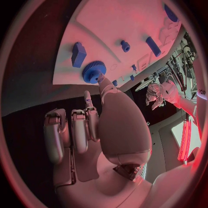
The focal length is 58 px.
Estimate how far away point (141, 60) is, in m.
0.165
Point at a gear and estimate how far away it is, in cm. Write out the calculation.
Location: (94, 71)
Edge pixels: (85, 81), (102, 61)
Span in the image = √((102 - 85)² + (81 - 61)²) = 26 px
Physical span ≈ 5.6 cm
Distance from the camera = focal length × physical span / span in the image = 58 × 5.6 / 26 = 12.5 cm
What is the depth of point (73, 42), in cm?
6.0
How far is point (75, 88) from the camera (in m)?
0.181
